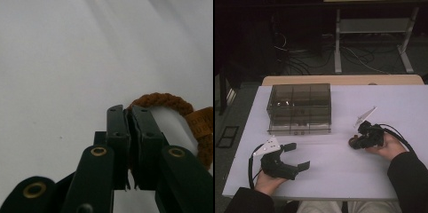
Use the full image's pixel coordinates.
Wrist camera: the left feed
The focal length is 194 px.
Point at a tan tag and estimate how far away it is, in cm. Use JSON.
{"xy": [205, 122], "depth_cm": 8.9}
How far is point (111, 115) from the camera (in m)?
0.091
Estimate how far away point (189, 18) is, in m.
0.134
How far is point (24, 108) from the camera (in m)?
0.137
